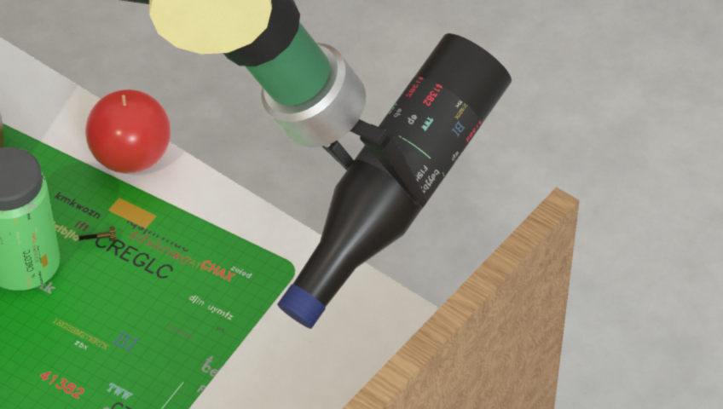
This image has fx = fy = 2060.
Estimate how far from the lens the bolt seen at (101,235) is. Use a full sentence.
The z-distance from the camera to the bolt seen at (101,235) is 1.68 m.
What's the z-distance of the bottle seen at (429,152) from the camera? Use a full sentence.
The bottle seen at (429,152) sits 1.45 m from the camera.
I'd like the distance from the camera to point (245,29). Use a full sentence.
The distance from the camera to point (245,29) is 1.25 m.
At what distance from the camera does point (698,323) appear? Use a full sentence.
Relative to the camera, point (698,323) sits at a depth of 2.39 m.
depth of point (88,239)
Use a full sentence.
Looking through the camera, point (88,239) is about 1.68 m away.
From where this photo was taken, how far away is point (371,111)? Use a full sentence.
The estimated depth of point (371,111) from the camera is 2.61 m.
